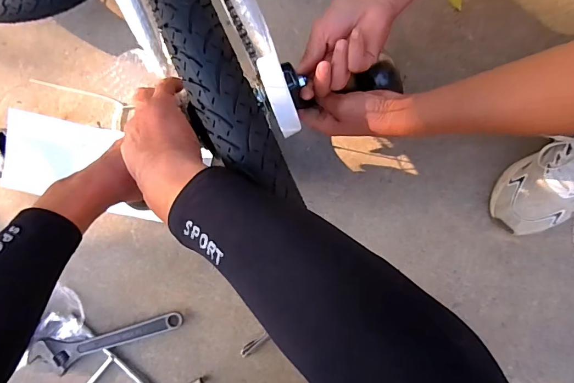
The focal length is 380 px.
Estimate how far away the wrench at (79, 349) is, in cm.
58.8
